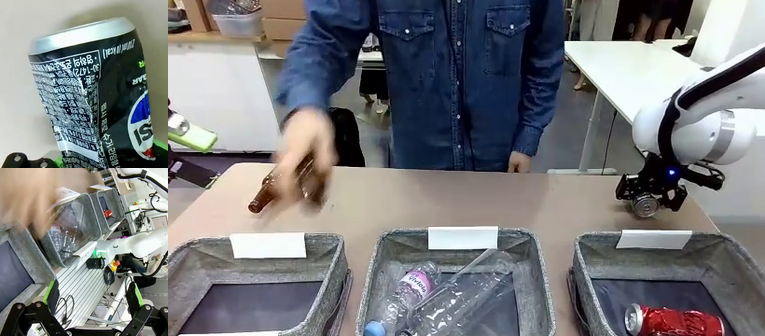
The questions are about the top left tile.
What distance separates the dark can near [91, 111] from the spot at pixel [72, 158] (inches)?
1.3 inches
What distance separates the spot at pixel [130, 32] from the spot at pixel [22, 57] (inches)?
3.2 inches
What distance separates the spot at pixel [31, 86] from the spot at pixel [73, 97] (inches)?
2.5 inches
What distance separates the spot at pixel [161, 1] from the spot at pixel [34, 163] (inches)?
4.7 inches
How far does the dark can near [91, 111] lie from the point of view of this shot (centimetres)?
9.6 centimetres
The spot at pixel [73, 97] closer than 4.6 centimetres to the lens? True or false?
false
